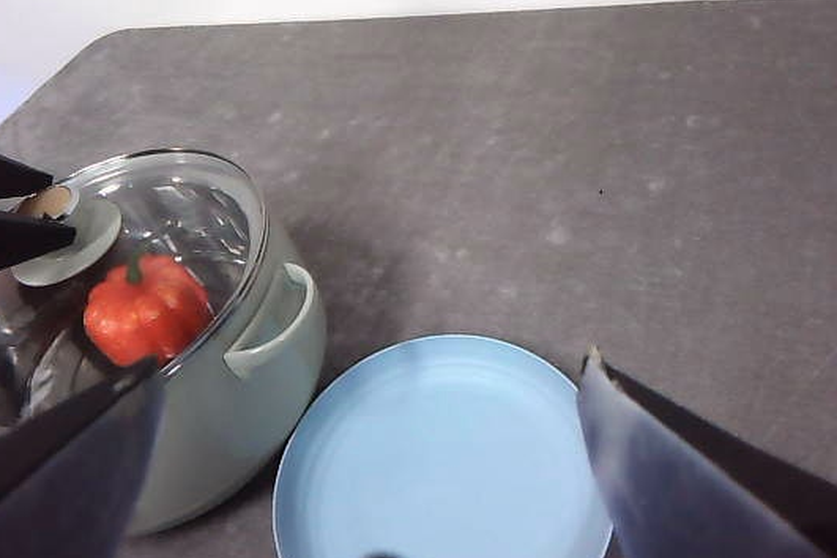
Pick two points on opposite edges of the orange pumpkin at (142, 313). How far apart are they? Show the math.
True size ≈ 7.5 cm
Edges: (104, 353), (186, 270)
Size in pixels = √((186 - 104)² + (353 - 270)²) = 117 px
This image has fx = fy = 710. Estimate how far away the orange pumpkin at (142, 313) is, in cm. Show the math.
Distance from the camera = focal length × true size / size in pixels = 710 × 7.5 / 117 = 45.5 cm
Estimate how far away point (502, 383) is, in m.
0.459
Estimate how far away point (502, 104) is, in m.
0.679
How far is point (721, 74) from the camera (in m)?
0.620
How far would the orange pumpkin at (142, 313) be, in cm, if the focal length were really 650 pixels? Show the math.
Distance from the camera = focal length × true size / size in pixels = 650 × 7.5 / 117 = 41.7 cm
